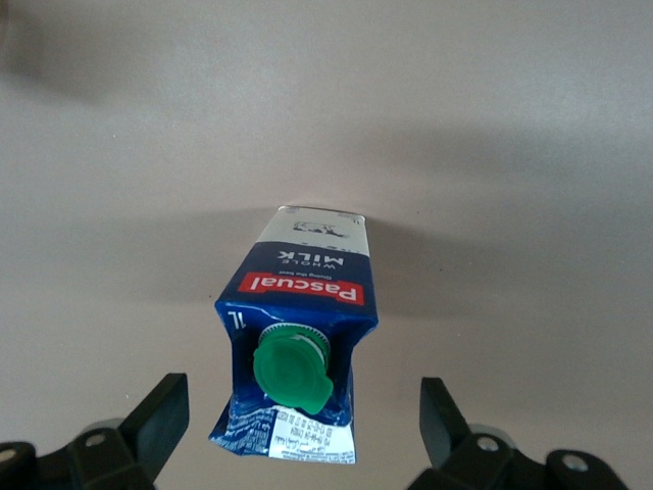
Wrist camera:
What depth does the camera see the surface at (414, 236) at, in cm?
34.6 cm
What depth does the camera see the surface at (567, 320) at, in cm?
36.7 cm
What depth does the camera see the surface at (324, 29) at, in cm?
29.8 cm
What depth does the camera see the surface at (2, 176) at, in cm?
34.1 cm
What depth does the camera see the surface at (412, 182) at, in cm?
33.2 cm
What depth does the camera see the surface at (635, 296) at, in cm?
35.7 cm
